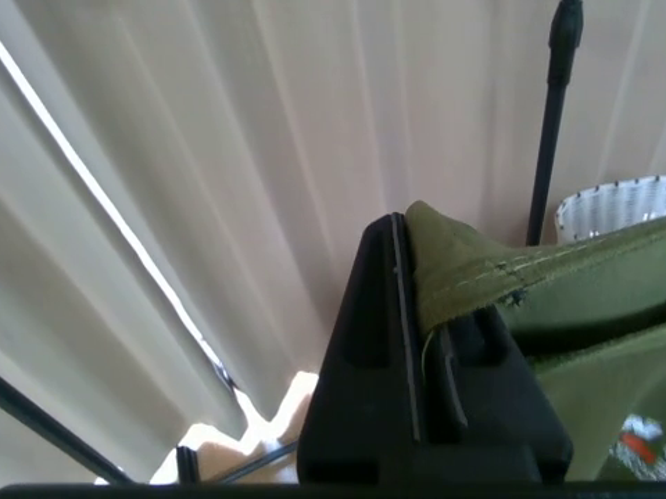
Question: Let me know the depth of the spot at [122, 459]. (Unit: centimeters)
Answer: Maybe 97.4 centimeters.

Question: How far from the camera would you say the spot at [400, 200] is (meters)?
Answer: 0.860 meters from the camera.

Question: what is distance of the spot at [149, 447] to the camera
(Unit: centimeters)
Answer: Maybe 101.6 centimeters.

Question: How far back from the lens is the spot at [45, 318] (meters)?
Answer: 0.738 meters.

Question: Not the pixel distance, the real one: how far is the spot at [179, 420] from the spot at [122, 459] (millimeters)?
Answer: 129 millimeters

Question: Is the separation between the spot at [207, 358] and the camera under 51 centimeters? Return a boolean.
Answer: False

